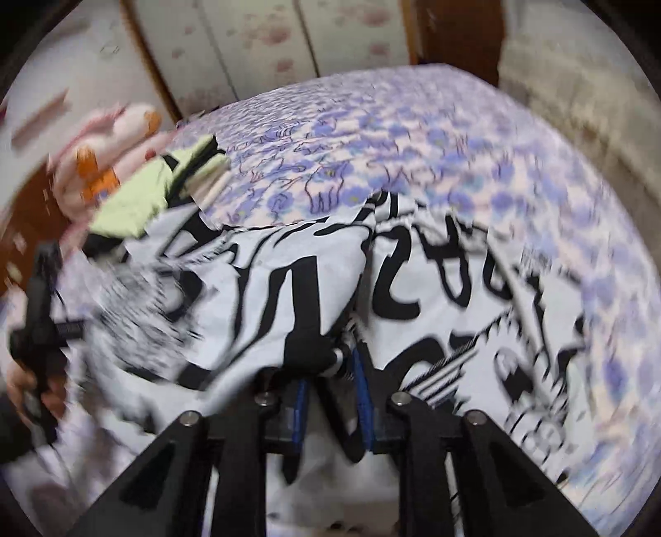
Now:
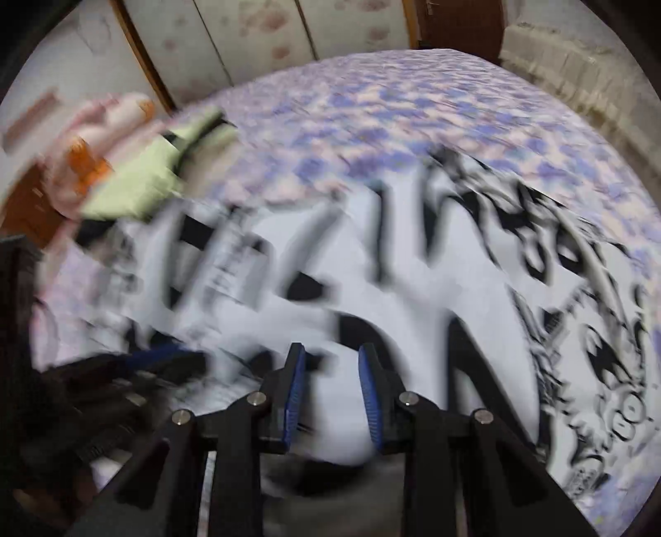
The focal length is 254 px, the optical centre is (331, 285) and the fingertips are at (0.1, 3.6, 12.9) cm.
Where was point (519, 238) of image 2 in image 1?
[441, 267]
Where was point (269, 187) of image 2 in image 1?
[243, 216]
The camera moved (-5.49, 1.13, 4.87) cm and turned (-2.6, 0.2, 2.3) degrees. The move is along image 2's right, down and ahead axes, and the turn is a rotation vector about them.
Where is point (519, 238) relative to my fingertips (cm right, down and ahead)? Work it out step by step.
In image 1: (441, 267)
Lens distortion: too large to triangulate
Depth by eye ≈ 16.4 cm
Right of the camera ≈ 15.4 cm
Down from the camera ≈ -3.9 cm
Offset = (right, down, depth) − fingertips = (15.4, -3.9, 16.4) − (0.1, 3.6, 12.9) = (15.3, -7.5, 3.5) cm
Would the fingertips close on that exact spot? no
